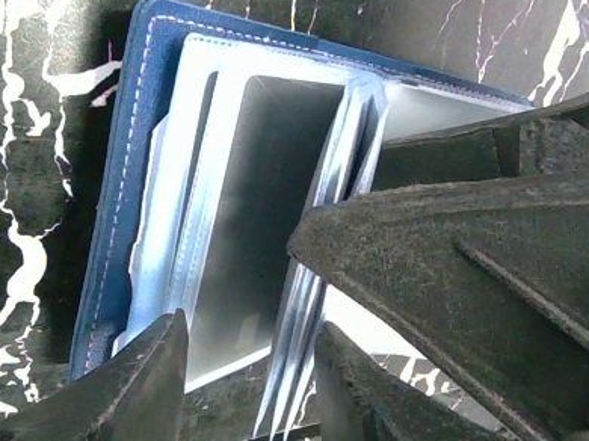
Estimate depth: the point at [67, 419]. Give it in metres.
Its depth is about 0.078 metres.
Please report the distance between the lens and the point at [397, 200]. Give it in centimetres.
It's about 12.5 centimetres away.
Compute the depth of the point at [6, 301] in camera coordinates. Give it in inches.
About 5.6 inches from the camera.
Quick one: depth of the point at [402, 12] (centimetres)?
The point at [402, 12] sits about 18.5 centimetres away.
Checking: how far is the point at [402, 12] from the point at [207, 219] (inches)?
Estimated: 3.4 inches.
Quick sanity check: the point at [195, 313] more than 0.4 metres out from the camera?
no
